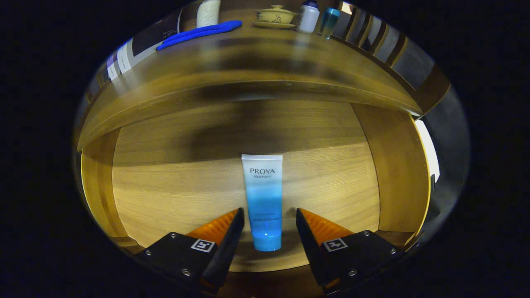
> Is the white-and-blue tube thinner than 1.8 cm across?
No.
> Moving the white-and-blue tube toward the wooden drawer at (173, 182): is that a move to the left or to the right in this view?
left
